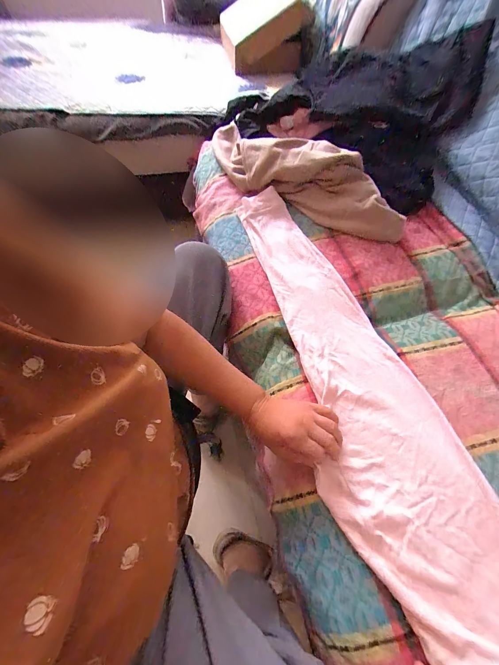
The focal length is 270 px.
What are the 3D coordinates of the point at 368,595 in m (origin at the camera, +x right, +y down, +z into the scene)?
(0.150, 0.332, 0.346)

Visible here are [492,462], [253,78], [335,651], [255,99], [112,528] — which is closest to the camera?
[112,528]

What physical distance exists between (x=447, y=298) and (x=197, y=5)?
1.514 meters

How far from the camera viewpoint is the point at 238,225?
666mm

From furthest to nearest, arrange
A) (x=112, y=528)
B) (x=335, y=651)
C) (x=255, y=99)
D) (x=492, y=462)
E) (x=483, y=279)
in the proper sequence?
(x=255, y=99), (x=483, y=279), (x=492, y=462), (x=335, y=651), (x=112, y=528)

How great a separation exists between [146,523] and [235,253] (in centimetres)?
54.1

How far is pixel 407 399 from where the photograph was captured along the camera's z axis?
1.447 feet

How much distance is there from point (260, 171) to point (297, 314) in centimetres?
38.6

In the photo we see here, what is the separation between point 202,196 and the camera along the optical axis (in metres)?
0.803

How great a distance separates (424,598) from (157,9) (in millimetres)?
2088

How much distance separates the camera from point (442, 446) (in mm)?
405

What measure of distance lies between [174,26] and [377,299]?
157.0 centimetres

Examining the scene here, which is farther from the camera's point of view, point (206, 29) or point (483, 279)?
point (206, 29)

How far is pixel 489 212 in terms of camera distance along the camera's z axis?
591 mm

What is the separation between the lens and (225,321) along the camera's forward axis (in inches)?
23.19

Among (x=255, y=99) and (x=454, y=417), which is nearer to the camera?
(x=454, y=417)

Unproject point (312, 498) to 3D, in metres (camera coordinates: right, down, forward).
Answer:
(0.093, 0.246, 0.407)

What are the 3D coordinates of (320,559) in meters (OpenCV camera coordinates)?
(0.098, 0.315, 0.380)

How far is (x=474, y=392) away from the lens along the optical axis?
0.457 m

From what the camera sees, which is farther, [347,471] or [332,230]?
[332,230]

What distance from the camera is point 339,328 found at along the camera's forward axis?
1.679 feet

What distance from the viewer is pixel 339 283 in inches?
21.89

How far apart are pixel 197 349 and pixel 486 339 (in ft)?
1.752
